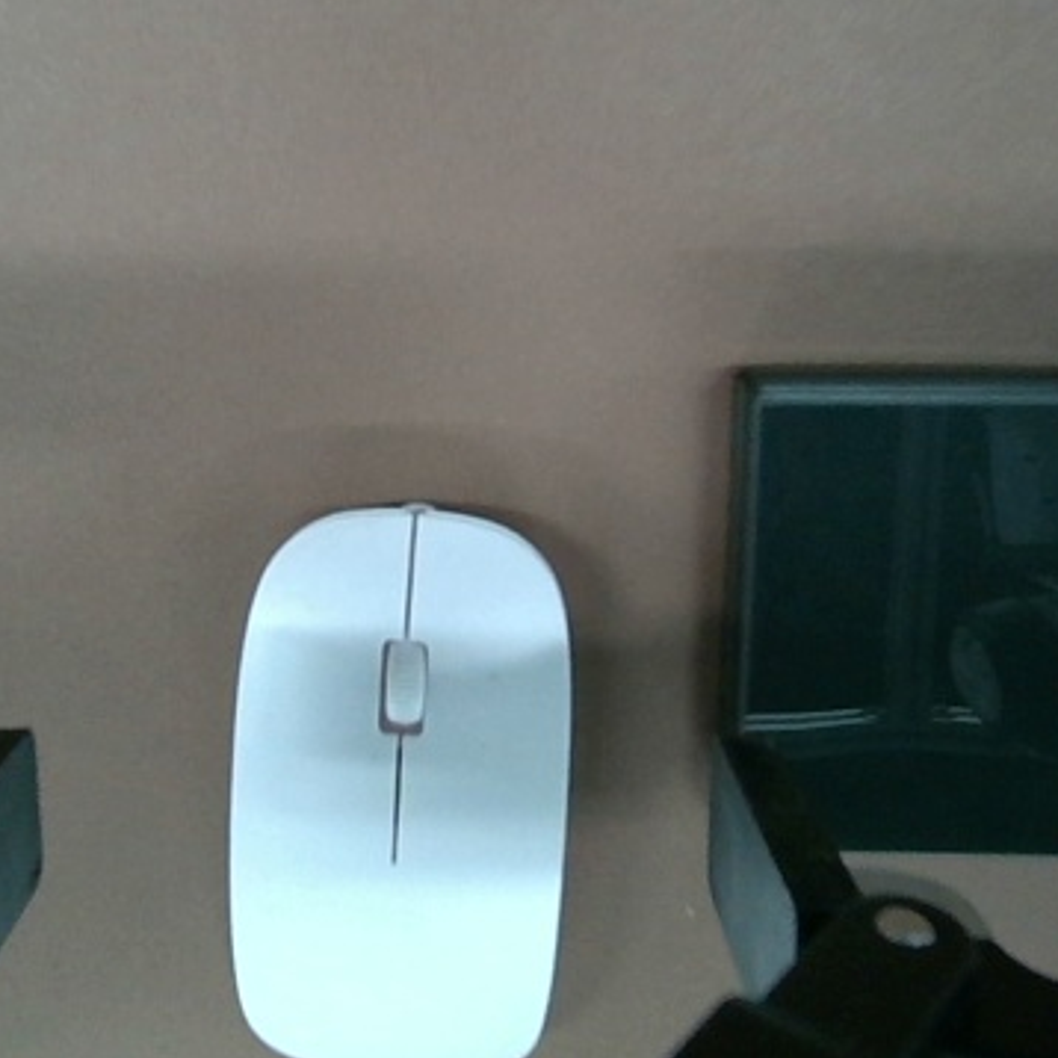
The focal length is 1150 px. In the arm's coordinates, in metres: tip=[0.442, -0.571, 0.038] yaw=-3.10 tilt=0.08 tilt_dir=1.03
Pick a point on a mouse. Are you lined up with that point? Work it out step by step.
Mouse: pixel (400, 695)
Spot straight below the gripper: (390, 722)
Error right in the picture ≈ 0.002 m
Error up in the picture ≈ 0.005 m
Picture right, in the arm's axes = (cos(yaw), sin(yaw)) = (cos(-3.10), sin(-3.10)) = (-0.999, -0.042)
Picture up, in the arm's axes = (-sin(yaw), cos(yaw)) = (0.042, -0.999)
Move = error right × picture right + error up × picture up = 0.002 × (-0.999, -0.042) + 0.005 × (0.042, -0.999) = (-0.002, -0.005) m
New position = tip + move = (0.442, -0.571) + (-0.002, -0.005) = (0.440, -0.576) m
Length of the move = √((-0.002)² + (-0.005)²) = 0.005 m
Lined up (within 0.02 m)? 0.005 < 0.02, so yes
